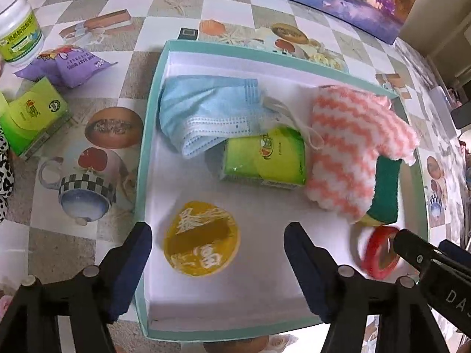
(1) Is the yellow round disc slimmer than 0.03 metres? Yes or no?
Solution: No
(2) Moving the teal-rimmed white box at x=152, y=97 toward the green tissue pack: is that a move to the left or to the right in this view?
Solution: Right
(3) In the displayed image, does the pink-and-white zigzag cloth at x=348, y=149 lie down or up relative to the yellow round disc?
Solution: Up
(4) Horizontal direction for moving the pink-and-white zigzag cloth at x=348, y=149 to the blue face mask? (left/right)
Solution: Left
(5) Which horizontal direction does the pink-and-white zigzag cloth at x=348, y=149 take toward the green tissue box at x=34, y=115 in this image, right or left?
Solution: Left
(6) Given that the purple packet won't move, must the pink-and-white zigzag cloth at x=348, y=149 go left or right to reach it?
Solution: Left
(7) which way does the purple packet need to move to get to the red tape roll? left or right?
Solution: Right
